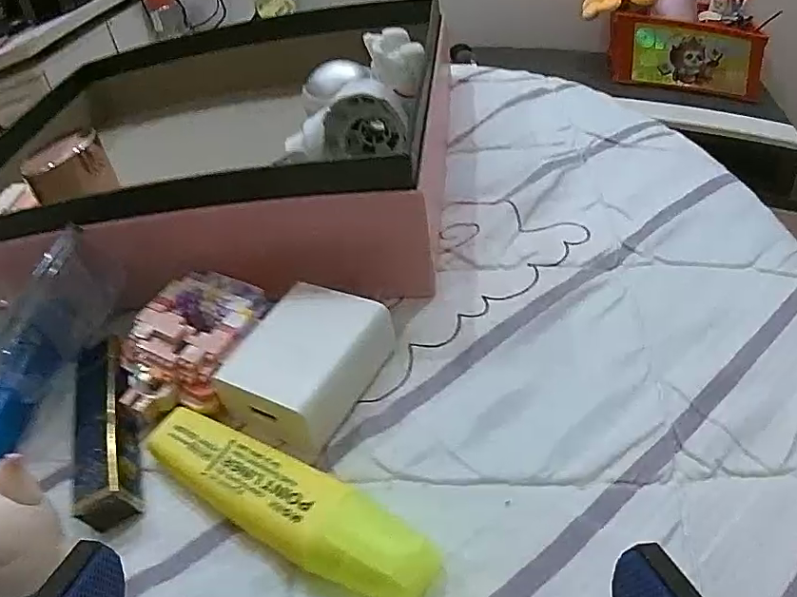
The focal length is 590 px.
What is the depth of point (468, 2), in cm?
114.1
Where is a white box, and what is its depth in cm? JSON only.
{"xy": [299, 372], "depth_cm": 17.7}
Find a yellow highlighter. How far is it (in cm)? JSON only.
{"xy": [315, 518], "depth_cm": 15.0}
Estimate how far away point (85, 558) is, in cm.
9.6
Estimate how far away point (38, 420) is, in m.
0.212
